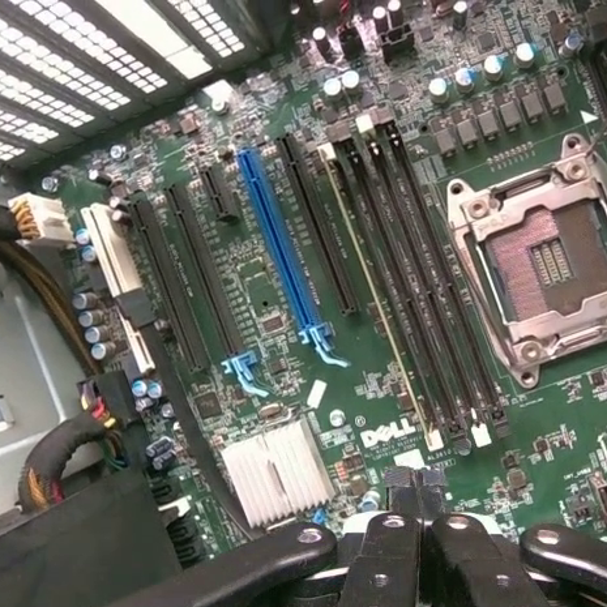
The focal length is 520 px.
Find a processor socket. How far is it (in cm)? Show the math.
Pixel: (548, 255)
Edges: (520, 176), (586, 348)
Size in pixels = √((586 - 520)² + (348 - 176)²) = 184 px
Actual size ≈ 8.4 cm
Depth = focal length × actual size / size in pixels = 520 × 8.4 / 184 = 23.7 cm
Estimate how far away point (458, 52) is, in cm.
23.9
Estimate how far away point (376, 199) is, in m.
0.24
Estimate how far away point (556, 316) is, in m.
0.23
